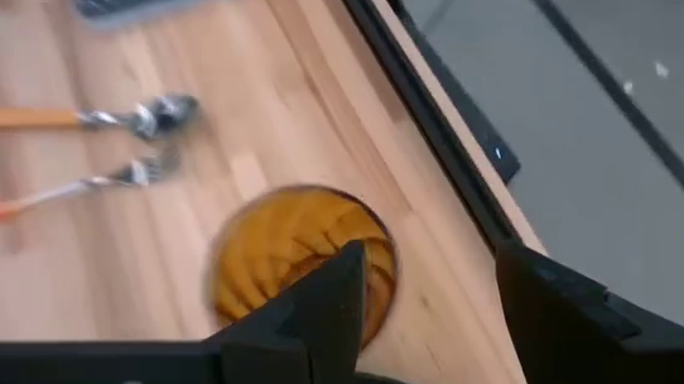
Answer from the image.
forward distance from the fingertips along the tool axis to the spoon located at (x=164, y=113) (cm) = 22.9
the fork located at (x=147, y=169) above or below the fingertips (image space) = above
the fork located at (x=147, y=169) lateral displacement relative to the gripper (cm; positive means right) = -21.1
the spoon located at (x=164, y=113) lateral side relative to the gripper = left
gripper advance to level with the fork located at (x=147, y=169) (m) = 0.209
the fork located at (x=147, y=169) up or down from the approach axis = down
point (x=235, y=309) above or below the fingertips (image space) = below
